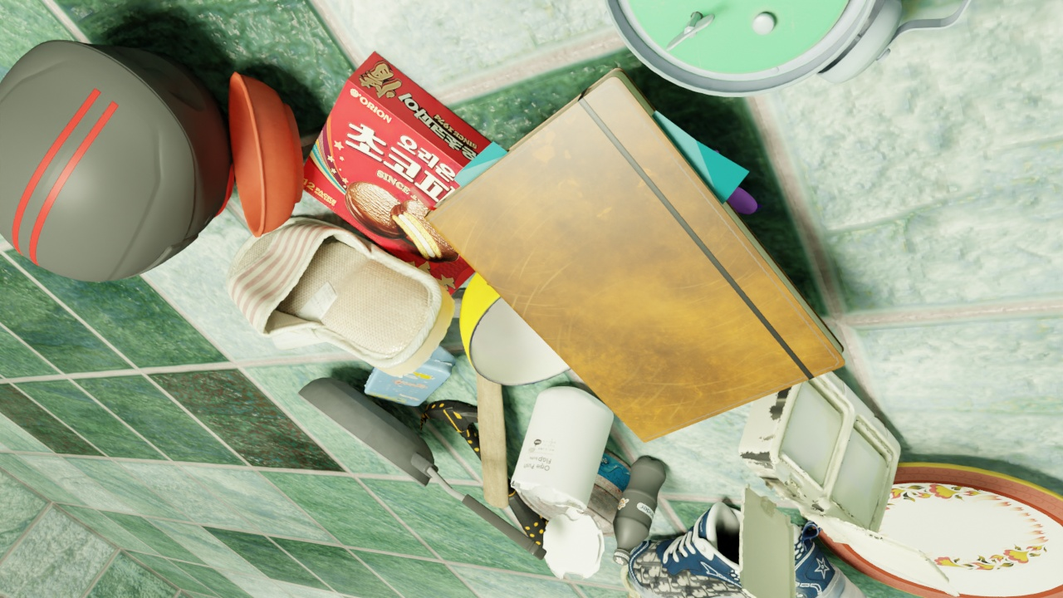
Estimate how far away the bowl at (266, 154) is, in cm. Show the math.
Opposite edges: (241, 74), (259, 236)
True size across the line of sight ≈ 12.4 cm
Apparent size = √((259 - 241)² + (236 - 74)²) = 163 px
Focal length ≈ 760 px
Depth = focal length · true size / apparent size = 760 · 12.4 / 163 = 57.8 cm
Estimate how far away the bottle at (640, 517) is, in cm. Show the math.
Opposite edges: (652, 457), (620, 564)
True size across the line of sight ≈ 11.0 cm
Apparent size = √((652 - 620)² + (564 - 457)²) = 112 px
Depth = focal length · true size / apparent size = 760 · 11.0 / 112 = 74.6 cm
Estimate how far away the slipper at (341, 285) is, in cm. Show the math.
Opposite edges: (239, 251), (435, 349)
True size across the line of sight ≈ 17.8 cm
Apparent size = √((435 - 239)² + (349 - 251)²) = 219 px
Depth = focal length · true size / apparent size = 760 · 17.8 / 219 = 61.8 cm
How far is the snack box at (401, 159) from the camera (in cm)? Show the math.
Opposite edges: (310, 151), (473, 272)
True size across the line of sight ≈ 15.4 cm
Apparent size = √((473 - 310)² + (272 - 151)²) = 203 px
Depth = focal length · true size / apparent size = 760 · 15.4 / 203 = 57.7 cm
